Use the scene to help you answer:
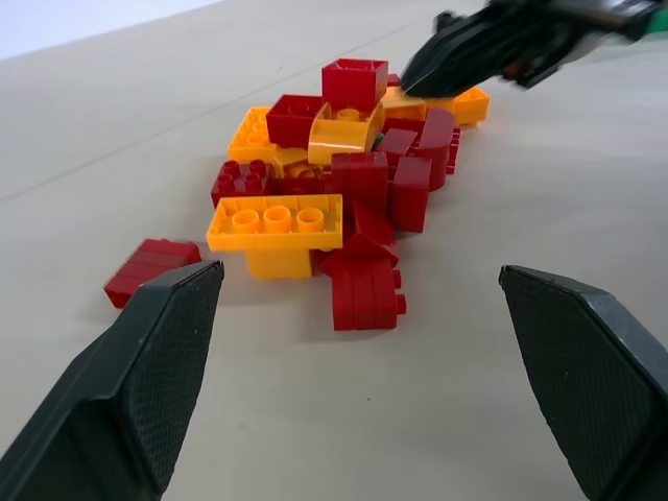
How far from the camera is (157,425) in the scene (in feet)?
0.213

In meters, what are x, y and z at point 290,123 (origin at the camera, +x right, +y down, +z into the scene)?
(-0.023, -0.070, 0.223)

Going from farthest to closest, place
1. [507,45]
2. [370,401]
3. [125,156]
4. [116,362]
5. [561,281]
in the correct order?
[125,156] > [507,45] > [370,401] > [561,281] > [116,362]

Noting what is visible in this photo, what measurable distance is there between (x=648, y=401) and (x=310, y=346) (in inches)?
5.09

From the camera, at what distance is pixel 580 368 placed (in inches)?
2.79

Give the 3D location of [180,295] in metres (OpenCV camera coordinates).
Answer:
(-0.028, 0.008, 0.075)

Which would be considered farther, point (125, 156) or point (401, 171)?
point (125, 156)

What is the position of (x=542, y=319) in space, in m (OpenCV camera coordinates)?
(0.043, 0.014, 0.084)

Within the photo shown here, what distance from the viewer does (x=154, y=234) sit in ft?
0.768

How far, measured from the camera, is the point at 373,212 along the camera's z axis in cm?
20.5

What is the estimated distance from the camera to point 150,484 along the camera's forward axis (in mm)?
65

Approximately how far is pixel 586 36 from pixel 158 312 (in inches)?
9.27

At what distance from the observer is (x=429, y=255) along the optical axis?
21.3 centimetres

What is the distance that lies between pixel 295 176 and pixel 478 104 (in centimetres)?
14.7

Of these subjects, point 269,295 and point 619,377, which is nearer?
point 619,377

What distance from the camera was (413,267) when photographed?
20.7 centimetres

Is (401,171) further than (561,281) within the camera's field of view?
Yes

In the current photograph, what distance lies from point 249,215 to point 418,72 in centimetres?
12.6

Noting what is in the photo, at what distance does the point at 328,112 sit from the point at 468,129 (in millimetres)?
136

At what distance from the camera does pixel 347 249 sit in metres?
0.187

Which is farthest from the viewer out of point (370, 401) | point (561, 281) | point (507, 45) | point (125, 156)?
point (125, 156)

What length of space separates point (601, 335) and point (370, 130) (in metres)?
0.168

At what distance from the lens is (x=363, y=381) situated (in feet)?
0.517
